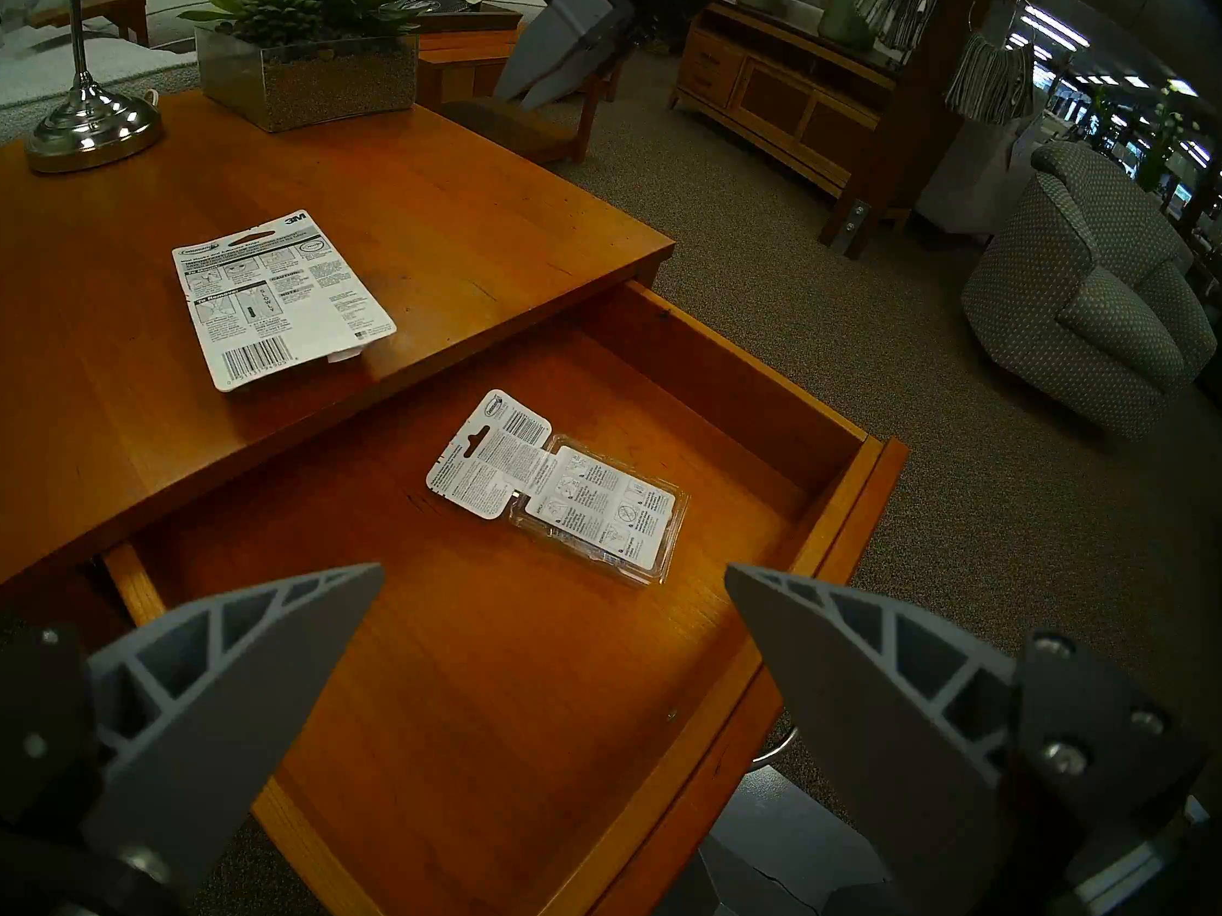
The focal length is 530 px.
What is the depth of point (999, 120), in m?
1.50
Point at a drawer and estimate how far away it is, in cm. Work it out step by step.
Pixel: (712, 64)
Endpoints: (698, 96), (719, 40)
Apparent size = sqrt((719 - 698)^2 + (96 - 40)^2) = 60 px
Physical size ≈ 33.2 cm
Distance from the camera = focal length * physical size / apparent size = 530 * 33.2 / 60 = 293.3 cm
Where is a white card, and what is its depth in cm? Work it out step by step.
Pixel: (494, 458)
Endpoints: (457, 433), (539, 488)
Apparent size = sqrt((539 - 457)^2 + (488 - 433)^2) = 99 px
Physical size ≈ 7.1 cm
Distance from the camera = focal length * physical size / apparent size = 530 * 7.1 / 99 = 38.0 cm
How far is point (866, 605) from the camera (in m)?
0.08
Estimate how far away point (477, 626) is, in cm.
32.3
